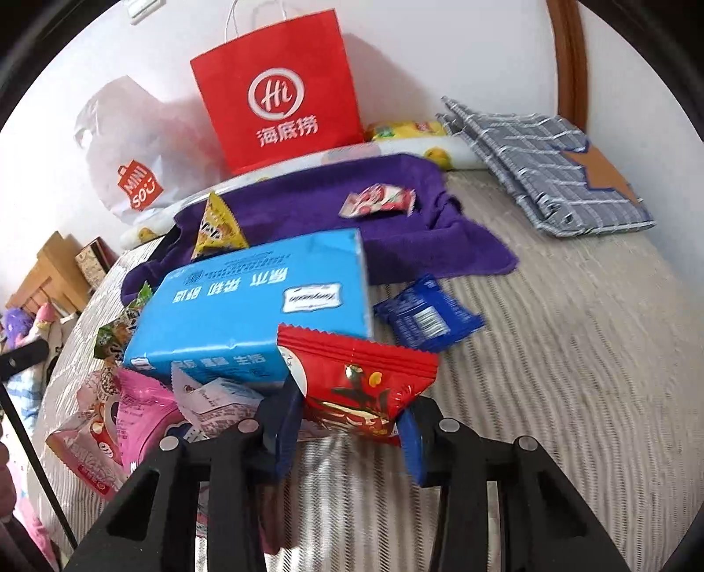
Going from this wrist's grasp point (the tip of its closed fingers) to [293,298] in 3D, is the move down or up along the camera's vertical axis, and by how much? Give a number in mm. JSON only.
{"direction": "up", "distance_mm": 39}

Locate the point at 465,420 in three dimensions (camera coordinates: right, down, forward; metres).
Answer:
(0.062, 0.061, 0.124)

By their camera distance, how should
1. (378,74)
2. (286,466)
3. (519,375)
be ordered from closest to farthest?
(286,466) < (519,375) < (378,74)

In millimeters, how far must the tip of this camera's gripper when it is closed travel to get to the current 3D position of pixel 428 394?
47

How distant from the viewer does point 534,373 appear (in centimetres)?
13.1

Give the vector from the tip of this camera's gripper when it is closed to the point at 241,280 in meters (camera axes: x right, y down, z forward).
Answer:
(-0.060, -0.050, 0.011)

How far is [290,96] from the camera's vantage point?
0.297m

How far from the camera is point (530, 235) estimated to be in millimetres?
217

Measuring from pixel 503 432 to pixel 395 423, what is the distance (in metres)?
0.069

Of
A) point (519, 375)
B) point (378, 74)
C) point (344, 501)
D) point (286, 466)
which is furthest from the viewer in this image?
point (378, 74)

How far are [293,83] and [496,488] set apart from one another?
1.538ft

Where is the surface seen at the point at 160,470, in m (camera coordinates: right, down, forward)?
(-0.051, 0.045, 0.050)

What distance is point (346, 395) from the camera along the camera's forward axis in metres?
0.090

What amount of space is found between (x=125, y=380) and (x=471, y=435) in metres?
0.174

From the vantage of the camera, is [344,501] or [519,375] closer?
[344,501]

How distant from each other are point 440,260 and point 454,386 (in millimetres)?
93

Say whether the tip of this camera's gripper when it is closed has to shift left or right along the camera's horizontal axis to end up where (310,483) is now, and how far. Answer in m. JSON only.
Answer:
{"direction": "left", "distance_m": 0.021}

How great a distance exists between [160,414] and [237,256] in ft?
0.349

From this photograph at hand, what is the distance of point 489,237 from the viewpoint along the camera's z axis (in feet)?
0.613

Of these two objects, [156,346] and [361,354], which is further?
[156,346]

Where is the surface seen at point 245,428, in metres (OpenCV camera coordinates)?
(-0.032, 0.038, 0.074)

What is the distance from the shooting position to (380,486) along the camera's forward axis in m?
0.110

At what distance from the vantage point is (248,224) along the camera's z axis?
12.51 inches

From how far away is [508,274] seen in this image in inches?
7.39

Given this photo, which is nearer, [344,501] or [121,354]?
[344,501]

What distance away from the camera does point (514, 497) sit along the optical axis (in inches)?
1.95

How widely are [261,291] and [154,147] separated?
39.5cm
